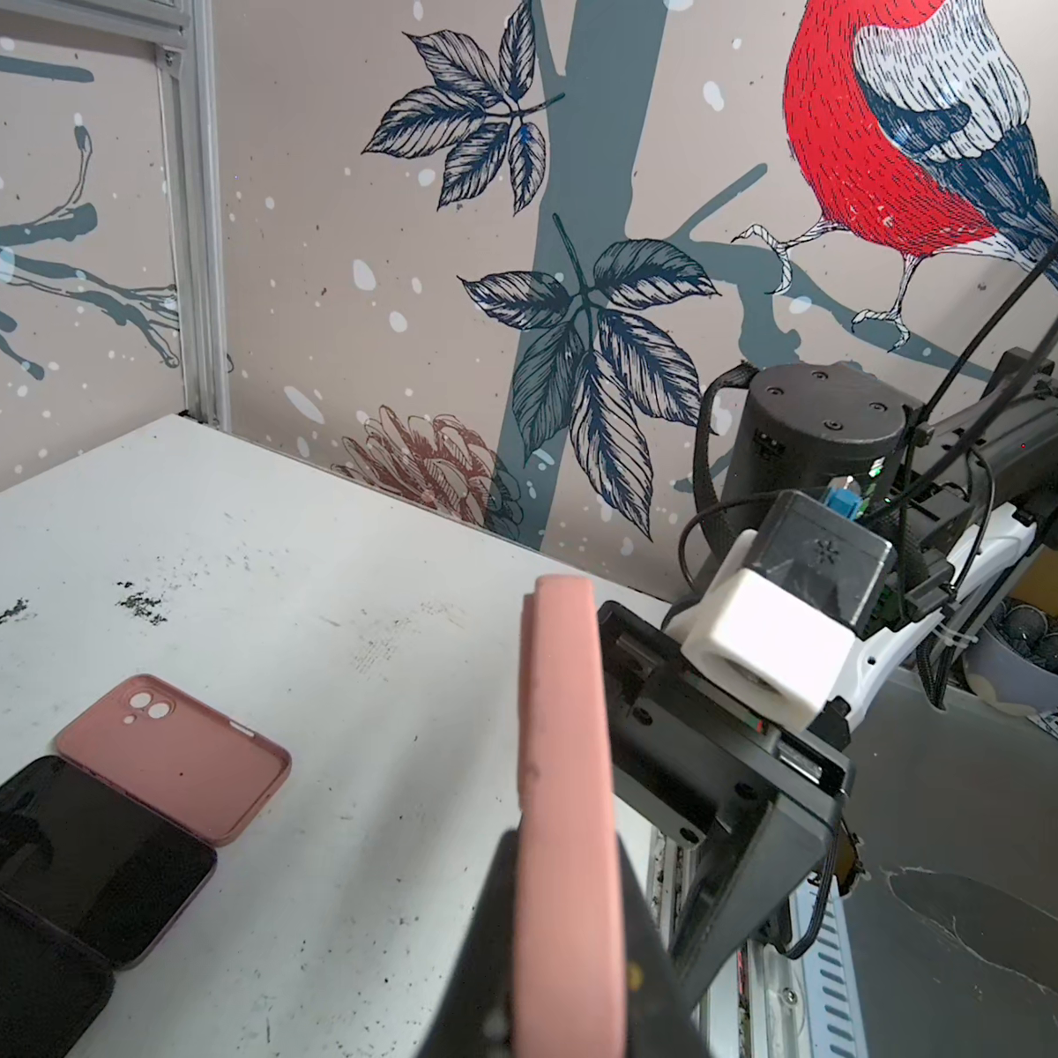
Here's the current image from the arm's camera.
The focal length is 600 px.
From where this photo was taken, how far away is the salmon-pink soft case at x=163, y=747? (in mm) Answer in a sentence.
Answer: In camera coordinates, the salmon-pink soft case at x=163, y=747 has a depth of 441 mm.
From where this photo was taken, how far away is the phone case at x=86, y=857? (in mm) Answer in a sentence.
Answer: In camera coordinates, the phone case at x=86, y=857 has a depth of 370 mm.
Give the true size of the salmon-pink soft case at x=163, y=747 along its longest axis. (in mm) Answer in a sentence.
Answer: The longest side of the salmon-pink soft case at x=163, y=747 is approximately 154 mm.
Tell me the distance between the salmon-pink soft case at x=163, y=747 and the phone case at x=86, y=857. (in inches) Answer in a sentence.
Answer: Measured in 3D, the distance from the salmon-pink soft case at x=163, y=747 to the phone case at x=86, y=857 is 3.2 in.
